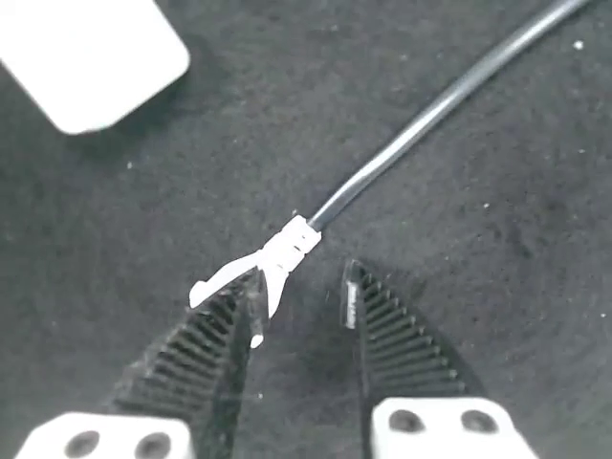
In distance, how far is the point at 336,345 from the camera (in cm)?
13.9

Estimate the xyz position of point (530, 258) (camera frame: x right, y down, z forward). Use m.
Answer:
(0.069, 0.010, 0.131)

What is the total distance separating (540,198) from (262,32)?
3.49 inches

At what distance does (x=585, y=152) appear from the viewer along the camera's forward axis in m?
0.12

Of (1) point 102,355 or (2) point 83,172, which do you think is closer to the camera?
(2) point 83,172

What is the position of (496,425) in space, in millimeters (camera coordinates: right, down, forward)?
(33, 34, 74)

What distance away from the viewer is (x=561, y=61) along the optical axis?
0.11m

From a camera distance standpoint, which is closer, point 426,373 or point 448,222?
point 426,373

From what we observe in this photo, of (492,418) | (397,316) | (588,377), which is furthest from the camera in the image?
(588,377)

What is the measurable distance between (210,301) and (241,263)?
20 millimetres

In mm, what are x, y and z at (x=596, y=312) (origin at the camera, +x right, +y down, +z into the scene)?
(95, 28, 140)

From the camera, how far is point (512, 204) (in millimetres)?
124

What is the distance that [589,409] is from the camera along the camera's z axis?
6.09 inches

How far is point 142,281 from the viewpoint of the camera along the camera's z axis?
12.7cm

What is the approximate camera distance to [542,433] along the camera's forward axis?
0.16m

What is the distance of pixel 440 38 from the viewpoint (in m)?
0.11

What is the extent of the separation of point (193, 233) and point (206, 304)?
0.94 inches

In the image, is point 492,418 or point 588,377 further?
point 588,377

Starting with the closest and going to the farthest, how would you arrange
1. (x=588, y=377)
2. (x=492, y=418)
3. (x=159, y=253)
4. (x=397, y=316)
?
1. (x=492, y=418)
2. (x=397, y=316)
3. (x=159, y=253)
4. (x=588, y=377)

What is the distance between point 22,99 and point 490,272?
0.14 metres

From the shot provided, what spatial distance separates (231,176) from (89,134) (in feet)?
0.12

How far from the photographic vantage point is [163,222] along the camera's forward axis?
0.12 meters
